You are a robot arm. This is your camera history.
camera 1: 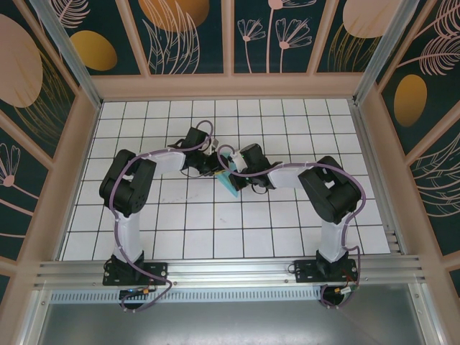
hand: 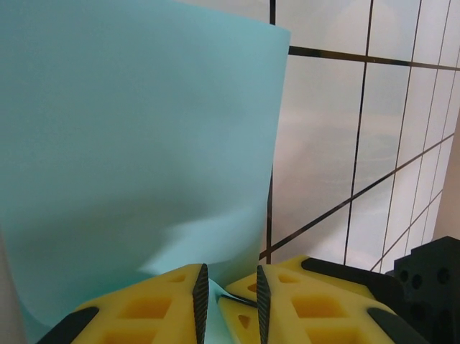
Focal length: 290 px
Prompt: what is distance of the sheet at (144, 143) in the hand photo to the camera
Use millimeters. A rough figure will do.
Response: 89 mm

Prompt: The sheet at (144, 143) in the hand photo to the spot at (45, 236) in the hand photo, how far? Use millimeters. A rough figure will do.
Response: 37 mm

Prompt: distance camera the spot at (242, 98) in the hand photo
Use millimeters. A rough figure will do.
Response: 113 mm

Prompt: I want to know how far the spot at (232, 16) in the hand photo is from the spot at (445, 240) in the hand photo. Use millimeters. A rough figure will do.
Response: 125 mm

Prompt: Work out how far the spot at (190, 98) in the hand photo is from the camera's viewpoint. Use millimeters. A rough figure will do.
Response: 97 mm

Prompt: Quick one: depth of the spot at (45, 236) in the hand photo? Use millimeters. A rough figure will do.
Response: 75 mm

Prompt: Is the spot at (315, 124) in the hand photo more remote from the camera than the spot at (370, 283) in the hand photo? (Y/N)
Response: Y

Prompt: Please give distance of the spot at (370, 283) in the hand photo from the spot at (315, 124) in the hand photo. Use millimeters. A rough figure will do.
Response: 85 mm

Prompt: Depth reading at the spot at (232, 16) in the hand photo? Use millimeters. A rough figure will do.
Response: 103 mm

